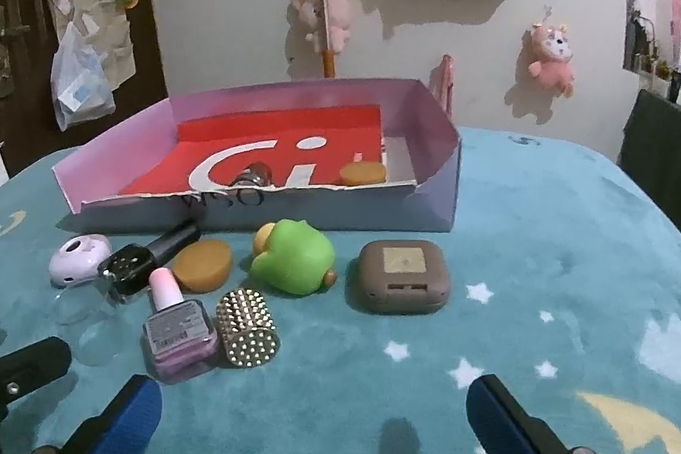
Hey, how wide's the studded gold cylinder? A rough figure will do. Tell me briefly.

The estimated width of the studded gold cylinder is 1 inch.

